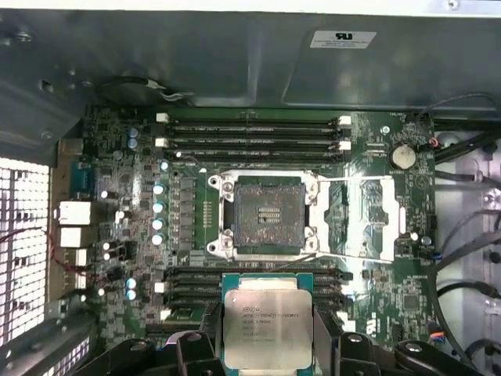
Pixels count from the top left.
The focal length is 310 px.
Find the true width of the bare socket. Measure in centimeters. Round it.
9 cm.
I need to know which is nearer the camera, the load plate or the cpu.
The cpu.
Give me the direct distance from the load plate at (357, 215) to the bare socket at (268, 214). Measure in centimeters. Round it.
8 cm.
